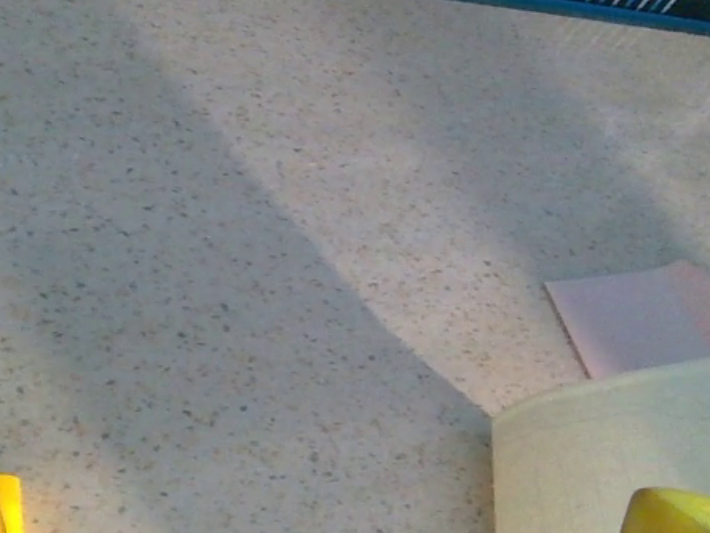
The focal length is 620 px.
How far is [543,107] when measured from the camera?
1.648ft

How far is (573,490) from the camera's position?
10.15 inches

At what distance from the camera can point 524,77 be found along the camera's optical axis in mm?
516

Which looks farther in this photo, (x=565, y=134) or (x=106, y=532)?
(x=565, y=134)

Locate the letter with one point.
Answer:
(619,503)

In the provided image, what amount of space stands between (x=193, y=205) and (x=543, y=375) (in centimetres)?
21.6

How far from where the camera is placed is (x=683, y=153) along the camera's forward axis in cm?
54.8

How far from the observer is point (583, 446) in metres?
0.262

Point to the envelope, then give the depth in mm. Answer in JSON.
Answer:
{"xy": [659, 318], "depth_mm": 424}

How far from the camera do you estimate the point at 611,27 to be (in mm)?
623

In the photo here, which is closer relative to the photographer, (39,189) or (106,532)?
(106,532)

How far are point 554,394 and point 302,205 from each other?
6.59 inches

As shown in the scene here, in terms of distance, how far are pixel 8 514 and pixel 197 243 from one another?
0.506 feet

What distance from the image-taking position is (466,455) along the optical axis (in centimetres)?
31.2

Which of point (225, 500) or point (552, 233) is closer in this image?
point (225, 500)

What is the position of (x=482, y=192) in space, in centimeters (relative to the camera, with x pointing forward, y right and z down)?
(42.2, 8.3, -4.9)

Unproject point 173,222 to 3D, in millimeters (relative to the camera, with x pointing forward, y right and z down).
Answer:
(316, -94, -23)

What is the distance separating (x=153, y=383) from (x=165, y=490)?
47 millimetres

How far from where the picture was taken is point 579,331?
0.388 m
